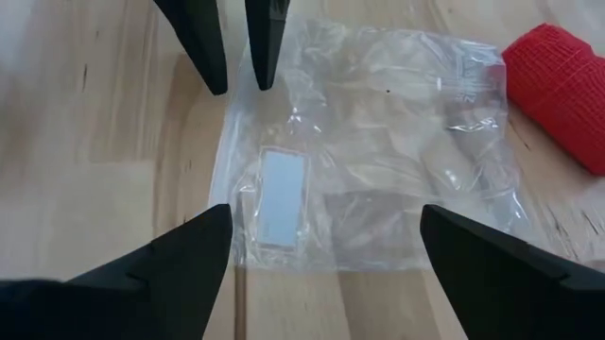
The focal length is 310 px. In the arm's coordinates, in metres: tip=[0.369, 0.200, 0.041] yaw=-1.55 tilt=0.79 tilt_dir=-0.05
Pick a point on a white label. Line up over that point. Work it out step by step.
White label: at (282, 197)
Spot straight below the gripper: (317, 241)
Error right in the image ≈ -0.018 m
Error up in the image ≈ 0.021 m
Image right, in the arm's axes = (cos(yaw), sin(yaw)) = (cos(-1.55), sin(-1.55)) = (0.021, -1.000)
Image up, in the arm's axes = (-sin(yaw), cos(yaw)) = (1.000, 0.021)
Move = error right × image right + error up × image up = -0.018 × (0.021, -1.000) + 0.021 × (1.000, 0.021) = (0.021, 0.018) m
Target = tip + move = (0.369, 0.200) + (0.021, 0.018) = (0.390, 0.218) m
Length of the move = √(0.021² + 0.018²) = 0.028 m
Lined up already (within 0.02 m)? 0.028 ≥ 0.02, so no
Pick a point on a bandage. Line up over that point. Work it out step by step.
Bandage: at (560, 87)
Spot straight below the gripper: (317, 241)
Error right in the image ≈ 0.146 m
Error up in the image ≈ 0.091 m
Image right, in the arm's axes = (cos(yaw), sin(yaw)) = (cos(-1.55), sin(-1.55)) = (0.021, -1.000)
Image up, in the arm's axes = (-sin(yaw), cos(yaw)) = (1.000, 0.021)
Move = error right × image right + error up × image up = 0.146 × (0.021, -1.000) + 0.091 × (1.000, 0.021) = (0.094, -0.144) m
Target = tip + move = (0.369, 0.200) + (0.094, -0.144) = (0.463, 0.056) m
Length of the move = √(0.094² + (-0.144)²) = 0.172 m
Lined up already (within 0.02 m)? 0.172 ≥ 0.02, so no
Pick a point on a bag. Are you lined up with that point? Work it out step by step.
Bag: at (369, 161)
Spot straight below the gripper: (317, 241)
Error right in the image ≈ 0.031 m
Error up in the image ≈ 0.046 m
Image right, in the arm's axes = (cos(yaw), sin(yaw)) = (cos(-1.55), sin(-1.55)) = (0.021, -1.000)
Image up, in the arm's axes = (-sin(yaw), cos(yaw)) = (1.000, 0.021)
Move = error right × image right + error up × image up = 0.031 × (0.021, -1.000) + 0.046 × (1.000, 0.021) = (0.047, -0.030) m
Target = tip + move = (0.369, 0.200) + (0.047, -0.030) = (0.416, 0.170) m
Length of the move = √(0.047² + (-0.030)²) = 0.056 m
Lined up (within 0.02 m)? 0.056 ≥ 0.02, so no
